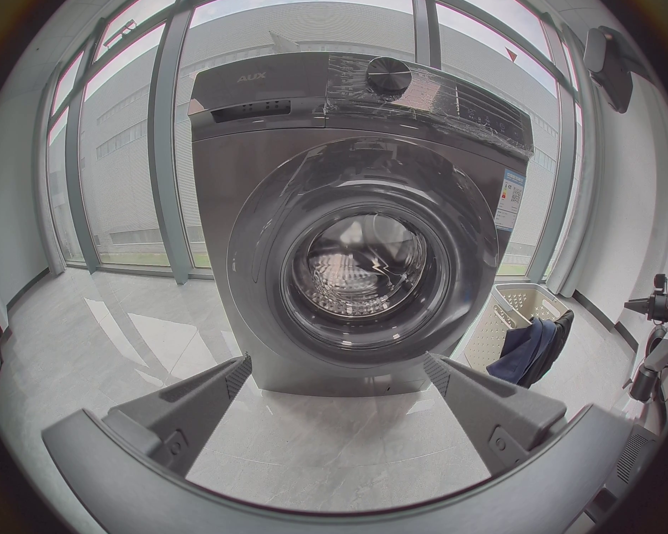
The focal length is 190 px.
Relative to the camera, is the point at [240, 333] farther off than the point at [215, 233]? yes
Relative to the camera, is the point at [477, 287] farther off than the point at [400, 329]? no
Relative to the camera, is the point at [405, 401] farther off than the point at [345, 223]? yes
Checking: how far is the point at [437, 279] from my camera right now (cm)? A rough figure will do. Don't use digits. thirty-three centimetres
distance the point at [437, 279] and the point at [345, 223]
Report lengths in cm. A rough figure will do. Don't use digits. twenty-one centimetres
